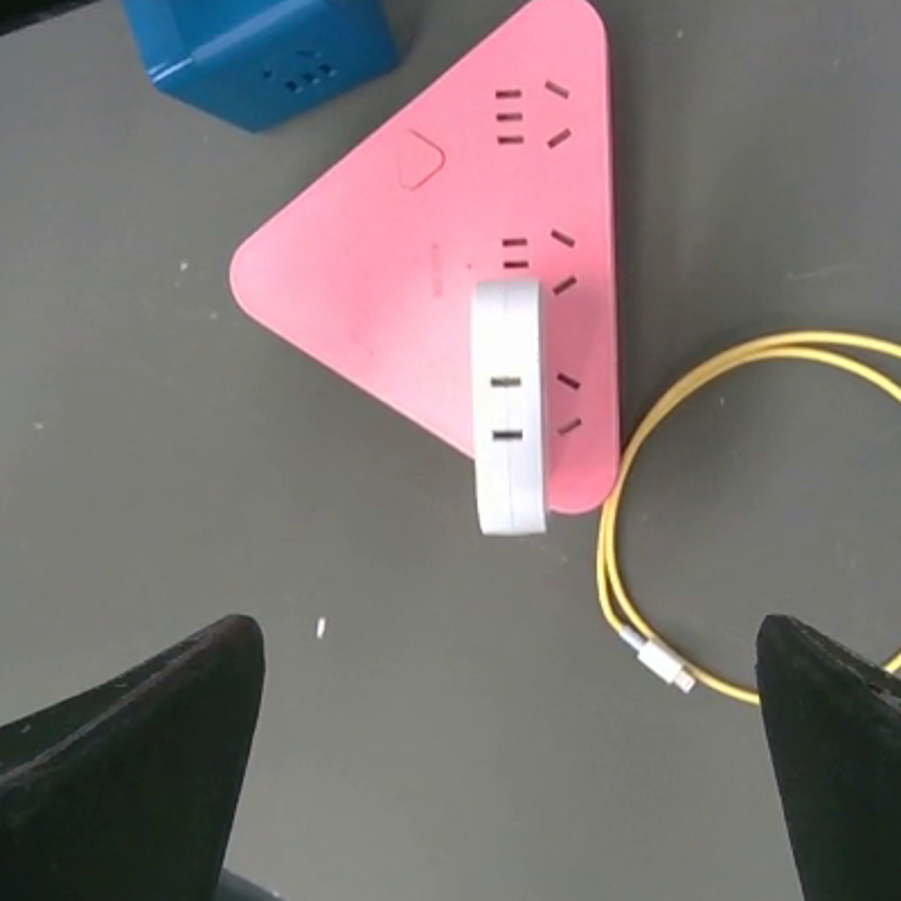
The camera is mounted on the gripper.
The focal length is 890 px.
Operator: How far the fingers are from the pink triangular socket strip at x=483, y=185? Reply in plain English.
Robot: The separation between the fingertips and the pink triangular socket strip measures 160 millimeters.
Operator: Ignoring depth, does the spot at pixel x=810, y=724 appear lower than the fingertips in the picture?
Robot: Yes.
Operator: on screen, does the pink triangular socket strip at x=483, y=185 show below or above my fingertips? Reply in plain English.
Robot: In the photo, the pink triangular socket strip at x=483, y=185 is above the fingertips.
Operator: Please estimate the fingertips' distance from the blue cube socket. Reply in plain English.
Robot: The gap from the gripper tips to the blue cube socket is around 196 millimeters.
